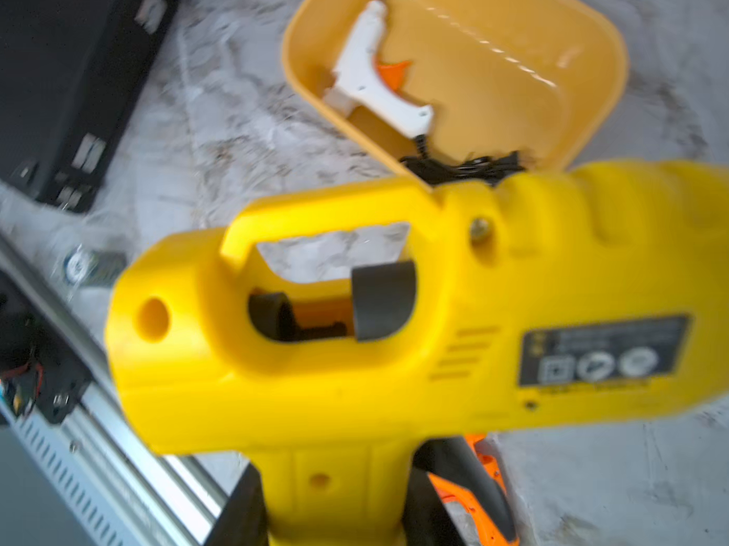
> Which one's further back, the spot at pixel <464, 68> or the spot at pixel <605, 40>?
Looks like the spot at pixel <464, 68>.
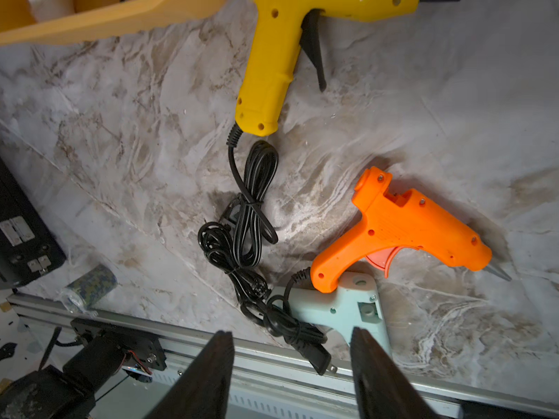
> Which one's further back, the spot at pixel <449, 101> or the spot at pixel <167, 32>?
Looks like the spot at pixel <167, 32>.
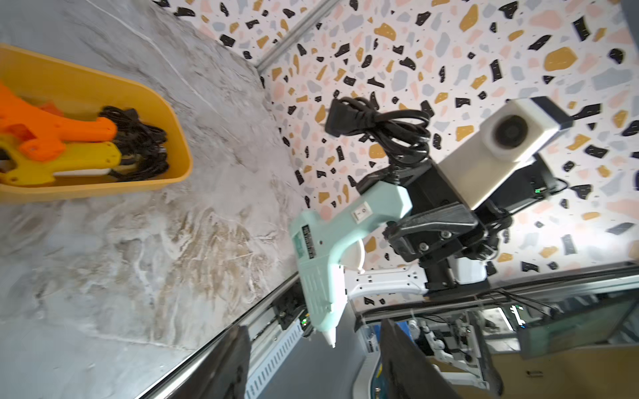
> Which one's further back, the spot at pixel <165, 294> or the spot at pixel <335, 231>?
Looks like the spot at pixel <165, 294>.
